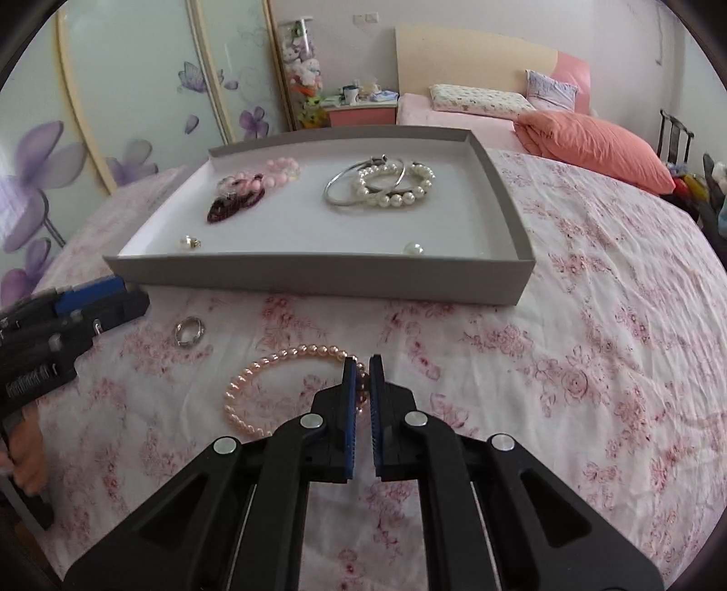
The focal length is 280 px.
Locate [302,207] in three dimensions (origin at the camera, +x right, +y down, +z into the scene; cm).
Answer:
(-5.0, -7.2, 21.9)

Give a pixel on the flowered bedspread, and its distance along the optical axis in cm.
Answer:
(590, 318), 12.8 cm

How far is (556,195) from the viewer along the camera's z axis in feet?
0.692

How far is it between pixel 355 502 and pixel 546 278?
0.536ft

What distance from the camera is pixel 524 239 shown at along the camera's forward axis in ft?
0.420

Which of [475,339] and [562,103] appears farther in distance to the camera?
[562,103]

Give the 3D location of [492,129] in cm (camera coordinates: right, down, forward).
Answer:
(63.6, -81.1, 109.5)

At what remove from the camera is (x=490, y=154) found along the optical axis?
272 millimetres

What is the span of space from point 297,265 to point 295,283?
0.052 ft

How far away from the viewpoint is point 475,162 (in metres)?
0.224

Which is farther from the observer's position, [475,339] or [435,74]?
[435,74]

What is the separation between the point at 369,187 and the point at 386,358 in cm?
13.9

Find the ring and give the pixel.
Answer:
[190,330]

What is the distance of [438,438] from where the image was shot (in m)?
0.062

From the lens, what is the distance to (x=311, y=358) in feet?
0.438

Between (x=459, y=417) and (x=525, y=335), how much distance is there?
58mm

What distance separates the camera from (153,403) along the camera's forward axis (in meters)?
0.120

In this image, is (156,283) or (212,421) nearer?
(212,421)

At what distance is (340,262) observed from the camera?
0.130 meters

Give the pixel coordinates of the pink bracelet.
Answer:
(255,382)
